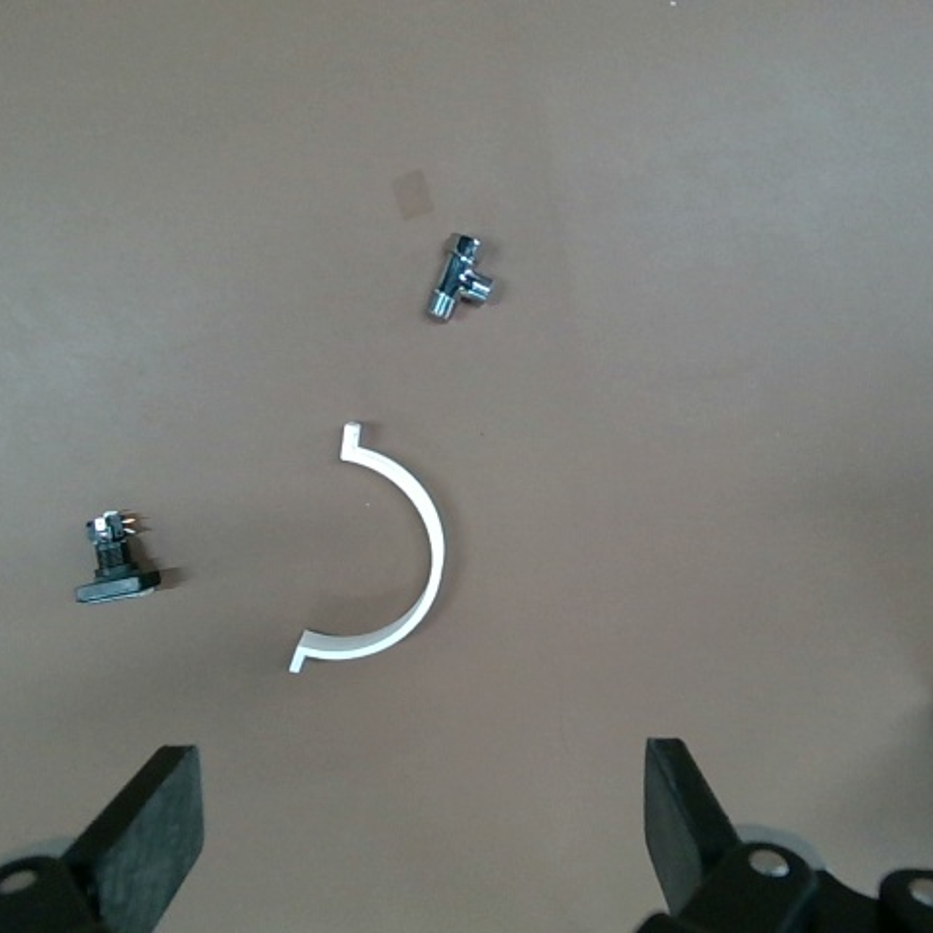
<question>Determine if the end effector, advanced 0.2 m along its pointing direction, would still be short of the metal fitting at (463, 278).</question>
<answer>Yep.</answer>
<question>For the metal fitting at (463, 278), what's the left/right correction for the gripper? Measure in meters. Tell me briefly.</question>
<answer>About 0.002 m right, I think.</answer>
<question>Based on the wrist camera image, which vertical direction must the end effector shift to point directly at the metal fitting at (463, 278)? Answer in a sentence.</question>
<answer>Shift up.</answer>
